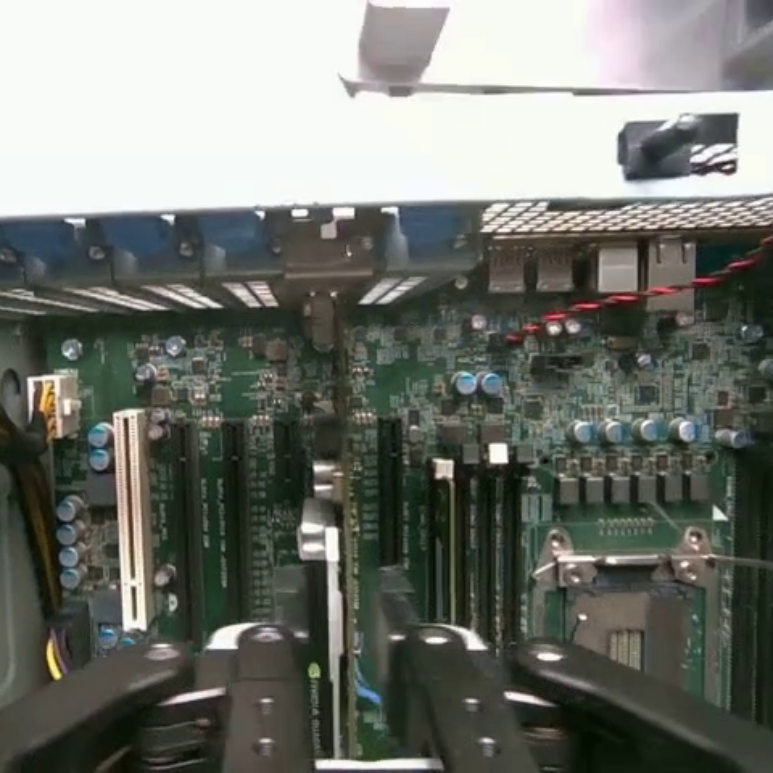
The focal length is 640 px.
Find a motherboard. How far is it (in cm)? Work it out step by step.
Position in the image: (504, 446)
Edge pixels: (61, 558), (736, 455)
Apparent size = sqrt((736 - 61)**2 + (558 - 455)**2) = 683 px
Physical size ~ 27.4 cm
Depth = focal length * physical size / apparent size = 640 * 27.4 / 683 = 25.7 cm
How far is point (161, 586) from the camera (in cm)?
25.8
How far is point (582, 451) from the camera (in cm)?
25.3
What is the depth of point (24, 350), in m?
0.248
